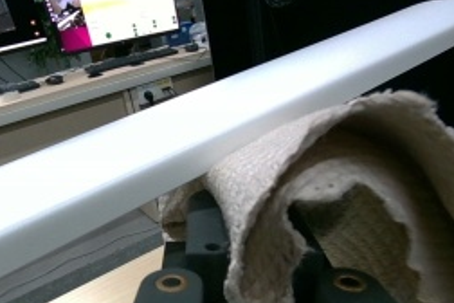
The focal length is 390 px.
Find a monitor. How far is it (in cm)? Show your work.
Location: (105, 9)
Edge pixels: (47, 15), (177, 15)
Apparent span = 177 − 47 = 130 px
True span ≈ 61.6 cm
Depth = focal length × true span / apparent span = 390 × 61.6 / 130 = 184.8 cm
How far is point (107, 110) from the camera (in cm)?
164.3
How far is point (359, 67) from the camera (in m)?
0.108
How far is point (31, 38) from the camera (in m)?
1.787
